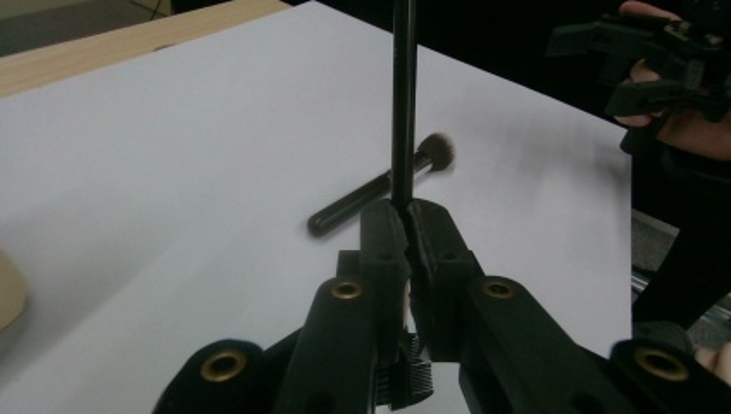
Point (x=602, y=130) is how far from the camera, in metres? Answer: 0.472 metres
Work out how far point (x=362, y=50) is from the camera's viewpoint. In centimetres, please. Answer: 49.3 centimetres
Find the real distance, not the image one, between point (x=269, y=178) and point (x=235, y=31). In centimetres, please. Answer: 26.7 centimetres
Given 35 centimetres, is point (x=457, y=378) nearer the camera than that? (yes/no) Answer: yes
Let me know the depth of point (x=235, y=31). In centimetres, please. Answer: 45.8 centimetres
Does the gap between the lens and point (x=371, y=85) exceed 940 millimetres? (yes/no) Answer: no
